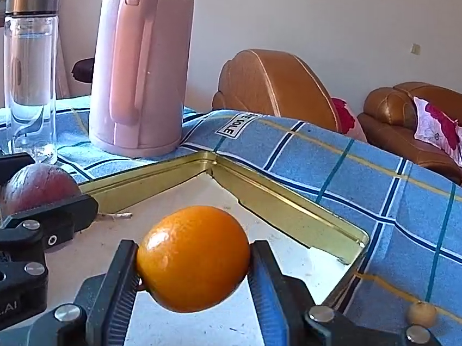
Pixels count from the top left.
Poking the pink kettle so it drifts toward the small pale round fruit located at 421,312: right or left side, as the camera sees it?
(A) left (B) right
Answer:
(A)
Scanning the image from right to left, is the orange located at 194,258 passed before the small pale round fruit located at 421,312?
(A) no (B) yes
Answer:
(A)
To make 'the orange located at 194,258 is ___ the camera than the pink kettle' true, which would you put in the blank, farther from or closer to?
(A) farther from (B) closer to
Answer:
(B)
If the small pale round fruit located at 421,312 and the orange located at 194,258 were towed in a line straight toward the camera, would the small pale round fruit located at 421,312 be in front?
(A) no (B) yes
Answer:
(A)
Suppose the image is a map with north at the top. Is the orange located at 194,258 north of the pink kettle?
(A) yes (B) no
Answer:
(B)
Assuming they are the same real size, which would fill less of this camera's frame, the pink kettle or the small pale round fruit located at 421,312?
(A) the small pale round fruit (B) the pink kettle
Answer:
(B)
